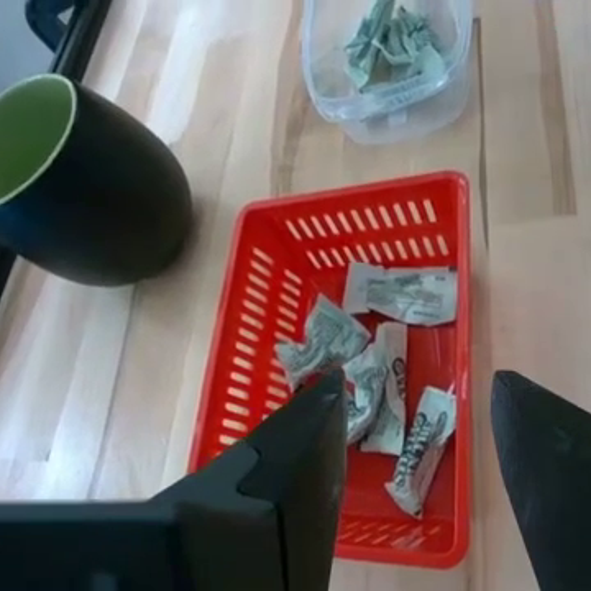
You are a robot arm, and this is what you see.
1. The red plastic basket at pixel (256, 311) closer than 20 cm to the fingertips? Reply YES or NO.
YES.
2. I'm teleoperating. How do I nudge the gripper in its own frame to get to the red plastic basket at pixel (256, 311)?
Left by 6.6 cm, down by 3.7 cm, forward by 14.2 cm.
